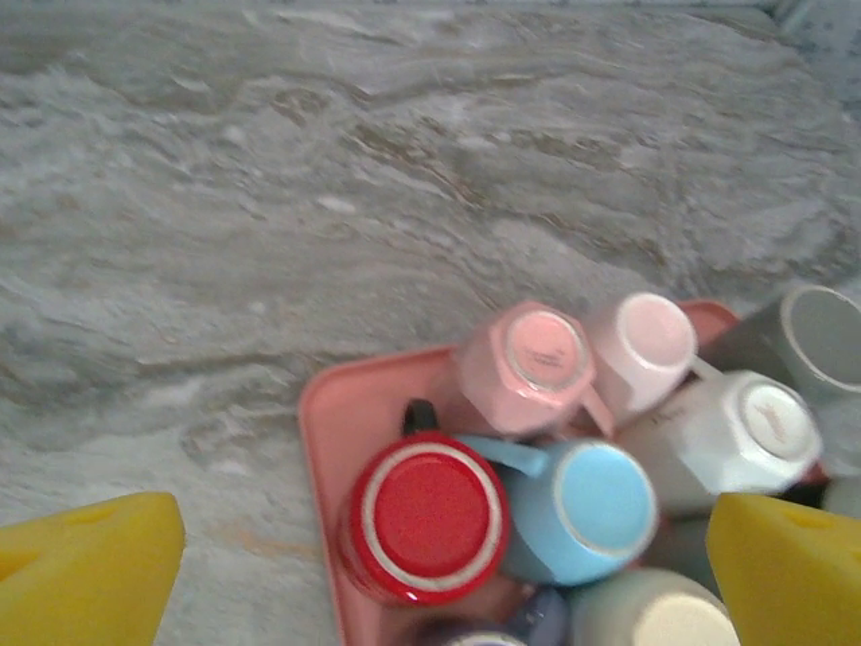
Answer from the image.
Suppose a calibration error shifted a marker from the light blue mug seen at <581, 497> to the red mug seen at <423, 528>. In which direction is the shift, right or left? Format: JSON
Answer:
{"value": "left"}
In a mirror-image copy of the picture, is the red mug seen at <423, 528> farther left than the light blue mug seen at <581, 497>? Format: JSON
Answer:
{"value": "no"}
